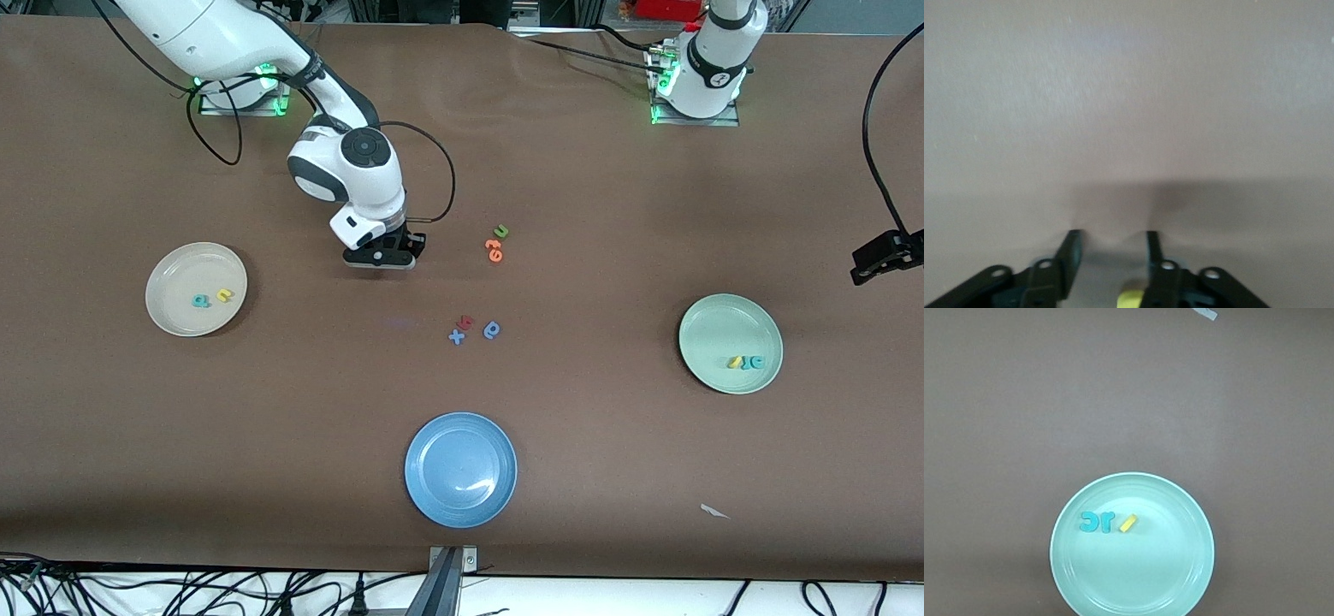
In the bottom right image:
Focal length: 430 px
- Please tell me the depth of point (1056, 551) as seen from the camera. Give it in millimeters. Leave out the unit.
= 511
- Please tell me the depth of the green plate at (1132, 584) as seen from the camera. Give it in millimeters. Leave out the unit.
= 527
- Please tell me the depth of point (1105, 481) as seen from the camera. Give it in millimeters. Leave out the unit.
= 520
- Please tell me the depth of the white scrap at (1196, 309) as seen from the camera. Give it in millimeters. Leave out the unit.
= 555
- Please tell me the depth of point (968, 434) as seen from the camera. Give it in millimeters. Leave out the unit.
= 537
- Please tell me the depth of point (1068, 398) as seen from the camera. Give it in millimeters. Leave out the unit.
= 543
